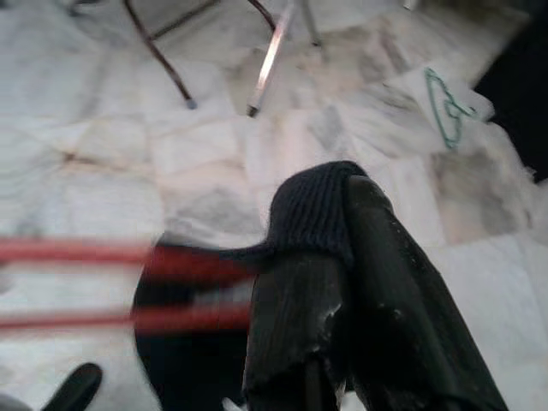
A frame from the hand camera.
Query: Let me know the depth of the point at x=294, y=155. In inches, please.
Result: About 37.1 inches
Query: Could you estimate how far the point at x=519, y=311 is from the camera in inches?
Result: About 32.2 inches
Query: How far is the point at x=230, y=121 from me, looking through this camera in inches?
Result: About 38.3 inches
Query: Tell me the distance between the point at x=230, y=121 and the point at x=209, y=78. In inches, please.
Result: About 6.8 inches
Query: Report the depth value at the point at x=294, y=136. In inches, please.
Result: About 38.2 inches
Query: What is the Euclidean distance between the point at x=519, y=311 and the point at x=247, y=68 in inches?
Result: About 38.6 inches
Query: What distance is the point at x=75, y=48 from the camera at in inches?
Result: About 40.2 inches
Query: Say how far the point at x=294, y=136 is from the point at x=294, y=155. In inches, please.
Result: About 2.5 inches
